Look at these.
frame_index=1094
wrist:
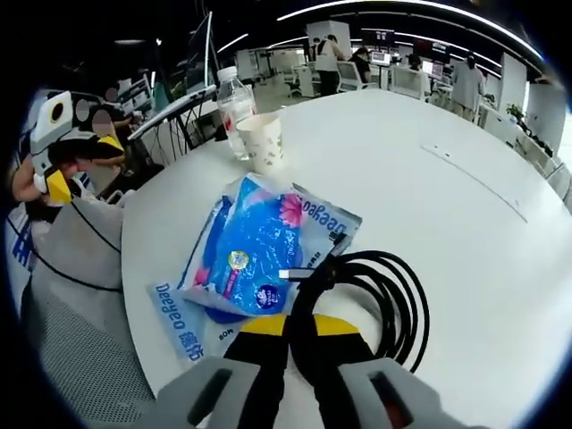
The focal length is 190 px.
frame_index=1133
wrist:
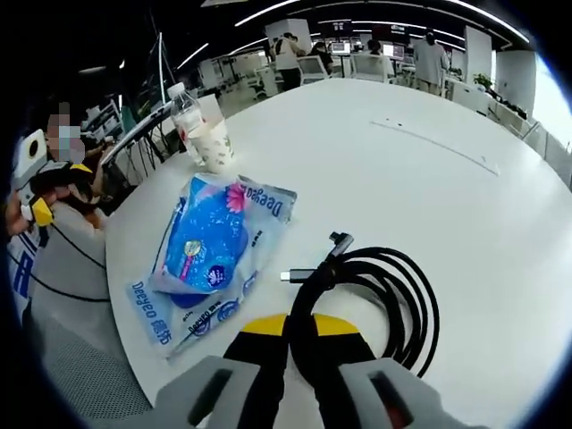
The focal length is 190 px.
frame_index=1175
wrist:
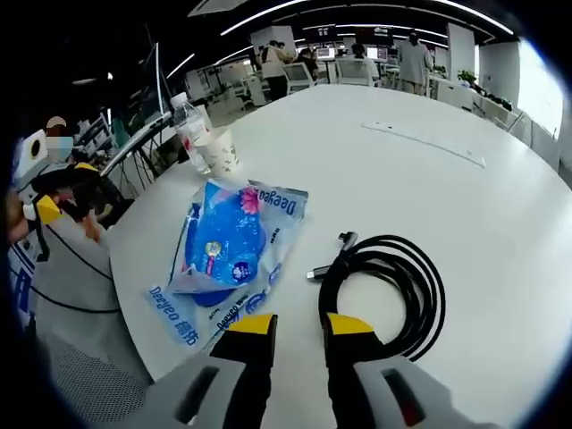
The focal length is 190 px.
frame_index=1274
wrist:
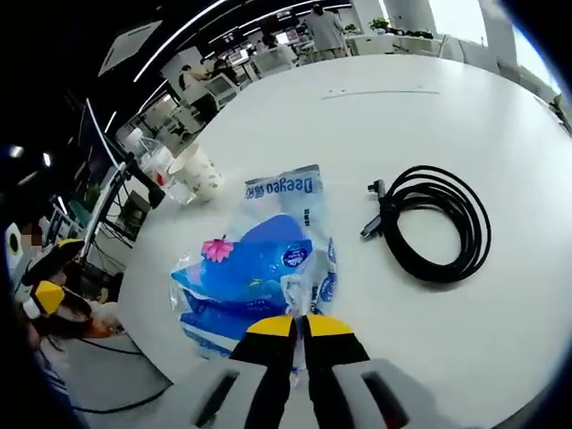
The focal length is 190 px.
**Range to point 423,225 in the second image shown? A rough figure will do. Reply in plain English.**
It's 17 centimeters away.

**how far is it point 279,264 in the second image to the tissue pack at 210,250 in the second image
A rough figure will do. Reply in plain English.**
~7 centimeters

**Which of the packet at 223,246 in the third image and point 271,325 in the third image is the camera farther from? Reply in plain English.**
Probably the packet at 223,246 in the third image.

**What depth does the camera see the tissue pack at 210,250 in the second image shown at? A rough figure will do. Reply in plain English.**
The camera is 17 centimeters from the tissue pack at 210,250 in the second image shown.

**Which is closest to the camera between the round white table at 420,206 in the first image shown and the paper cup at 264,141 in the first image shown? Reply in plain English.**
That would be the round white table.

